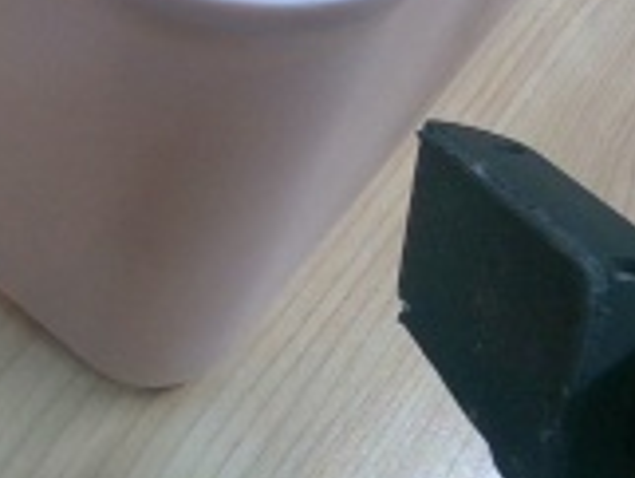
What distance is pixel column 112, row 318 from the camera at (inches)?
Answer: 6.4
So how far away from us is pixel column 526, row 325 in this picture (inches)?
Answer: 3.5
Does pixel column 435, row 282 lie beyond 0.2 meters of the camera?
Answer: no
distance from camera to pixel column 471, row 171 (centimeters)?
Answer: 9.5
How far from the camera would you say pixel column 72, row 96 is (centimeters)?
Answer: 11.3
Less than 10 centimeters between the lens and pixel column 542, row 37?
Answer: no
